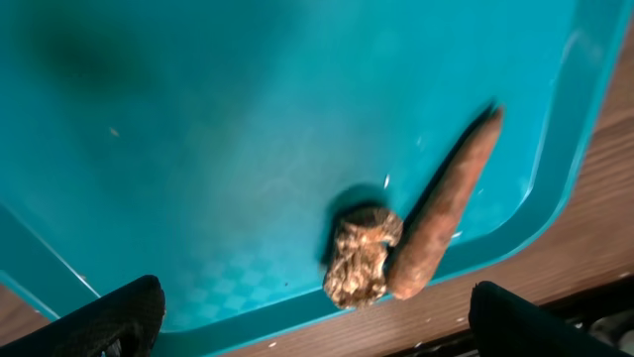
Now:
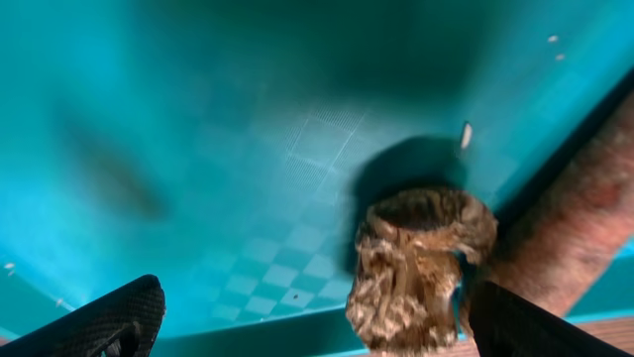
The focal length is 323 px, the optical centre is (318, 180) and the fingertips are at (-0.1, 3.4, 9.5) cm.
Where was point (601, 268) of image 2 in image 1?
[447, 242]
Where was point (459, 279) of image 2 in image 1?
[385, 256]
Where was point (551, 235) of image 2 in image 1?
[426, 227]
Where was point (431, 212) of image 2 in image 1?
[373, 218]
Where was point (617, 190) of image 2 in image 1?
[448, 204]
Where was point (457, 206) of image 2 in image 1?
[385, 215]
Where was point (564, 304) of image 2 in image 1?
[434, 263]
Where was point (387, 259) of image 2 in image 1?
[349, 247]
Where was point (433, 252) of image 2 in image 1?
[372, 243]
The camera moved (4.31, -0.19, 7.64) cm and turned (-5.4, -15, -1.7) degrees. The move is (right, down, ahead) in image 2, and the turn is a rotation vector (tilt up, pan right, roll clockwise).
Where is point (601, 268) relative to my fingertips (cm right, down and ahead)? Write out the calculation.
In image 1: (447, 242)
Lens distortion: small
With the camera's turn undone = (447, 242) rotated by (5.4, 15, 1.7) degrees = (554, 224)
Shift in x = 554 - 601 = -47 px
Pixels from centre = 554 - 318 = 236 px
Depth = (focal length × move right - pixels from centre × move ahead) / shift = (323 × 4.31 - 236 × 7.64) / (-47) = (1392.13 - 1803.04) / (-47) = -410.91 / (-47) = 8.7 cm
Right of the camera ≈ 7.8 cm
Down from the camera ≈ 2.4 cm
From the fingertips = (right, down, depth) - fingertips = (7.8, 2.4, 8.7) - (-0.1, 3.4, 9.5) = (7.9, -1.0, -0.8) cm
Between the fingers? no
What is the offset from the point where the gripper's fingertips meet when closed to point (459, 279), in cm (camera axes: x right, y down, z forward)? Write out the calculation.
In image 1: (385, 256)
Lens distortion: small
With the camera's turn undone = (385, 256) rotated by (5.4, 15, 1.7) degrees = (476, 233)
Shift in y = 233 - 279 = -46 px
Pixels from centre = 233 - 180 = 53 px
Depth = (focal length × move down - pixels from centre × move ahead) / shift = (323 × (-0.19) - 53 × 7.64) / (-46) = (-61.37 - 404.92) / (-46) = -466.29 / (-46) = 10.1 cm
Right of the camera = (x - centre x) × depth / focal length = (459 - 318) × 10.1 / 323 = 4.4 cm
Down from the camera = (y - centre y) × depth / focal length = (279 - 180) × 10.1 / 323 = 3.1 cm
From the fingertips = (right, down, depth) - fingertips = (4.4, 3.1, 10.1) - (-0.1, 3.4, 9.5) = (4.5, -0.3, 0.6) cm
Between the fingers? maybe
